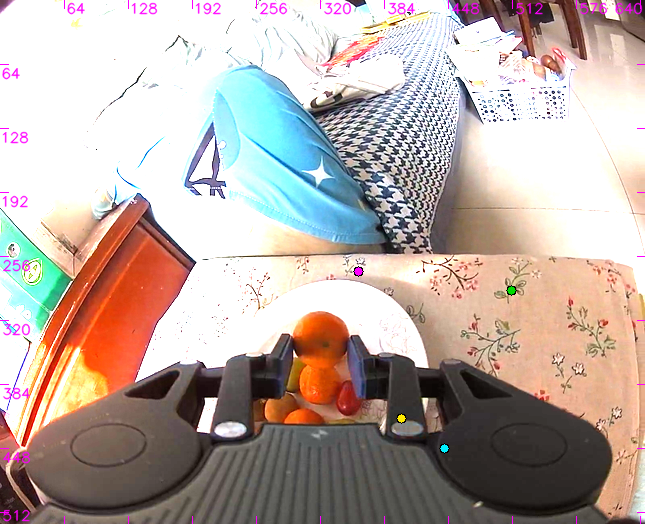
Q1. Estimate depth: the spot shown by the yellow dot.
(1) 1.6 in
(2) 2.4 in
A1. 2

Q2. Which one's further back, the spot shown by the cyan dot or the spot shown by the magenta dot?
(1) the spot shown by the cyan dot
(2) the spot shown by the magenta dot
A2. 2

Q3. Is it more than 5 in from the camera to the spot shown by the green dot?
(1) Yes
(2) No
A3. 1

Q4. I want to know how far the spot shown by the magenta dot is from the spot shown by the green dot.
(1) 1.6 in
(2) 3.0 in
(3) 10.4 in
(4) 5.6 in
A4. 4

